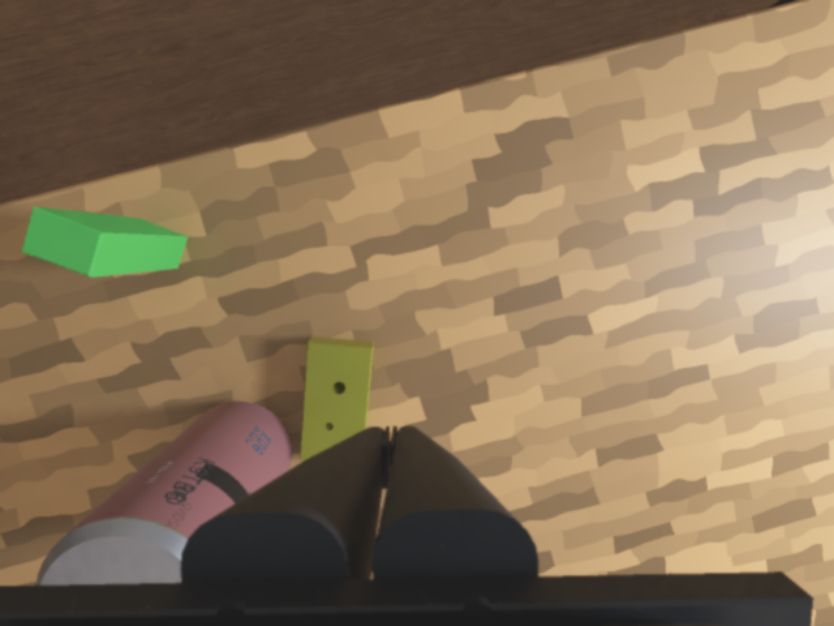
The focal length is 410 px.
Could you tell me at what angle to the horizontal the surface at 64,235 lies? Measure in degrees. 0
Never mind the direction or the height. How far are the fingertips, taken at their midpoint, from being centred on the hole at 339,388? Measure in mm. 38
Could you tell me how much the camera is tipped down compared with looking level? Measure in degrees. 80
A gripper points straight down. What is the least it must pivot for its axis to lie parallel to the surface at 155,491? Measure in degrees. 0
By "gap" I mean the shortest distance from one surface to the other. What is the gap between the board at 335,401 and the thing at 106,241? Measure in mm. 89
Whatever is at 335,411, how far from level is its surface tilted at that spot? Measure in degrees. 0
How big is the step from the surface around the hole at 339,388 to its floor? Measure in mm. 12
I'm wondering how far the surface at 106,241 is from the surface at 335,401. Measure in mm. 140
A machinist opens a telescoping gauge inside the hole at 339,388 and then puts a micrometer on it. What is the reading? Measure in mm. 8
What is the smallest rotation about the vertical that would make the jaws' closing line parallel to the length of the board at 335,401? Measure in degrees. 83
